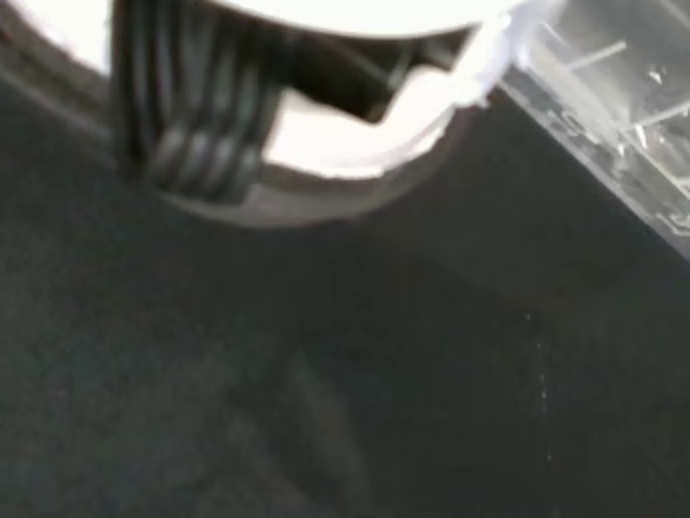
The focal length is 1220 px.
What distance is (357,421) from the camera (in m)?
0.286

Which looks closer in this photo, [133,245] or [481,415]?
[133,245]

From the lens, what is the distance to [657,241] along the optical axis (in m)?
0.308

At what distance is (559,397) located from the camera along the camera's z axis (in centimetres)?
30.3

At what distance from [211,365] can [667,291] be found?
119 mm

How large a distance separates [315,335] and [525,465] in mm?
65

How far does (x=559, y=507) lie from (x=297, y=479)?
0.230 ft

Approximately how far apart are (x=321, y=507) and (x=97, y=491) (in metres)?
0.051

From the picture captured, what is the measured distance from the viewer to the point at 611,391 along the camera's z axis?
0.308m

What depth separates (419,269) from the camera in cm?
28.8

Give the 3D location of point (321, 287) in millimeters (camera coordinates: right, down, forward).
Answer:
(-5, 6, 280)

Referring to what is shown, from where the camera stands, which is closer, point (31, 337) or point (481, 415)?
point (31, 337)

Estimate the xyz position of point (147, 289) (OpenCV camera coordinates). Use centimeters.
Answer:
(-4.2, 0.7, 26.8)

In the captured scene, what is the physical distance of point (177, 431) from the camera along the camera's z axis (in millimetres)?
273

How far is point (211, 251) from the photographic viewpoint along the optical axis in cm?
27.2

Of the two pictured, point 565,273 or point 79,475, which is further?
point 565,273

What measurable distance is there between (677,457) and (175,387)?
134 mm

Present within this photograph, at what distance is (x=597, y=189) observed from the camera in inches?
11.85

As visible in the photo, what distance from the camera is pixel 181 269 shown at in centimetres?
27.0

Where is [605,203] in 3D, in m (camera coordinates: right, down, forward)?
(0.065, -0.014, 0.302)

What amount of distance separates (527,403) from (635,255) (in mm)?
47
